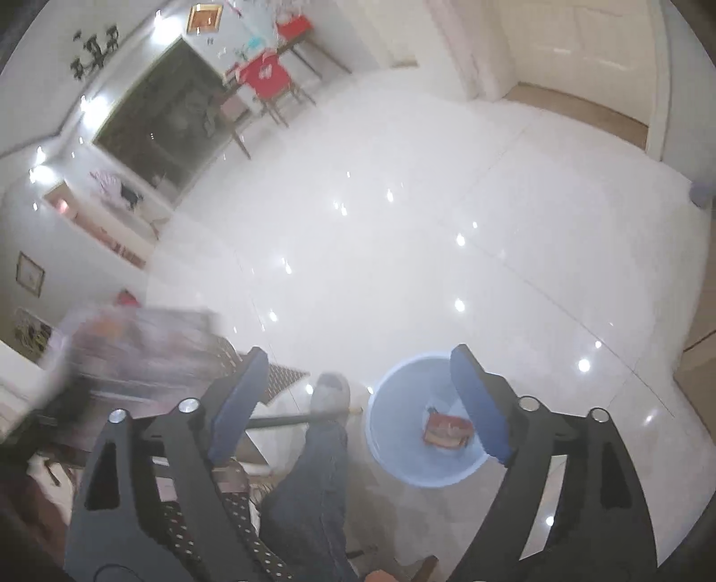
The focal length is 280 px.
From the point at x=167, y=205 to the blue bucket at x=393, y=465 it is 4.702 meters.
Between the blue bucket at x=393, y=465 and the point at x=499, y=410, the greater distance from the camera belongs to the blue bucket at x=393, y=465.
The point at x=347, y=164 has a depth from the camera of 1.505 meters.
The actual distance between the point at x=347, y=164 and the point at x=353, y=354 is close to 1.088 meters.
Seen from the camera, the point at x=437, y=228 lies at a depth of 0.977 meters.
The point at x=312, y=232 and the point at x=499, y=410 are 1.322 meters apart.
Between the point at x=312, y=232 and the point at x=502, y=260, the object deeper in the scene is the point at x=312, y=232.
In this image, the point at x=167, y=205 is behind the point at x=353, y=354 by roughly 2.654 meters.
